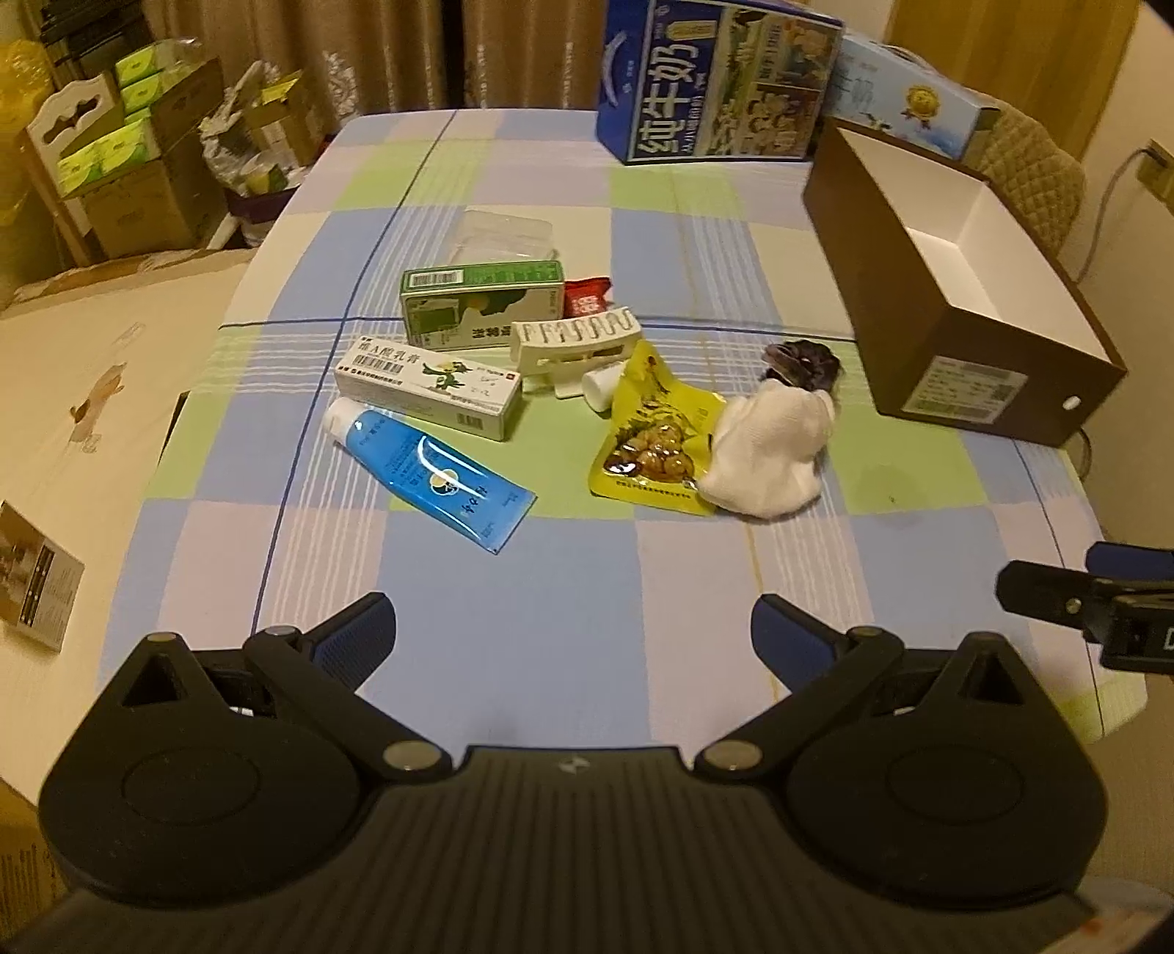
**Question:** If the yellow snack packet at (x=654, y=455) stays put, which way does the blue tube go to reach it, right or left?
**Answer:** right

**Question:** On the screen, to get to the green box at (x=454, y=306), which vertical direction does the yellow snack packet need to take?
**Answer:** up

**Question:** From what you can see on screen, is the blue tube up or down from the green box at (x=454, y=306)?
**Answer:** down

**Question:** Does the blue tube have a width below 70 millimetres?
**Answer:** Yes.

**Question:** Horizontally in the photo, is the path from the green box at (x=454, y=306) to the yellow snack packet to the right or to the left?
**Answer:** right

